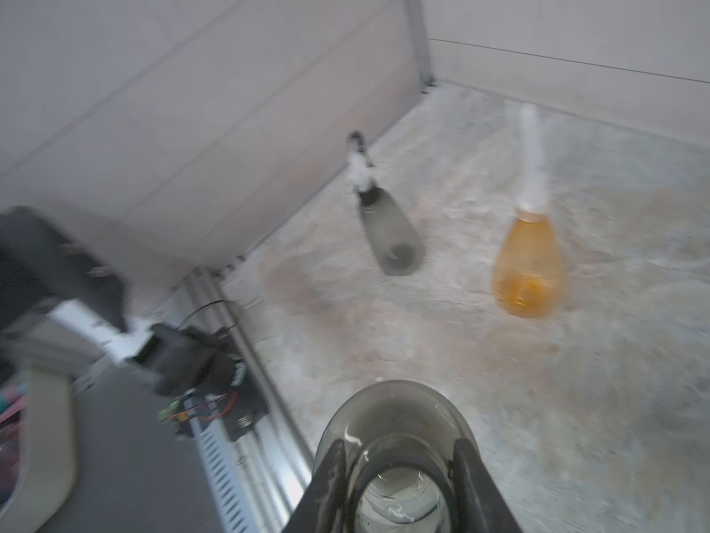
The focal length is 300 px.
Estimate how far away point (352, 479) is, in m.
0.08
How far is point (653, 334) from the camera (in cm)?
36.2
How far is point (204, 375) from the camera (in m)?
0.45
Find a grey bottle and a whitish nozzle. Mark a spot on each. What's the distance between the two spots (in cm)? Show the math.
Grey bottle: pixel (390, 232), depth ≈ 44.5 cm
Whitish nozzle: pixel (532, 200), depth ≈ 29.5 cm
Difference across the image ≈ 14.6 cm
Depth difference = 44.5 − 29.5 = 15.0 cm
Distance = √(difference across the image² + depth difference²) = √(14.6² + 15.0²) = 20.9 cm
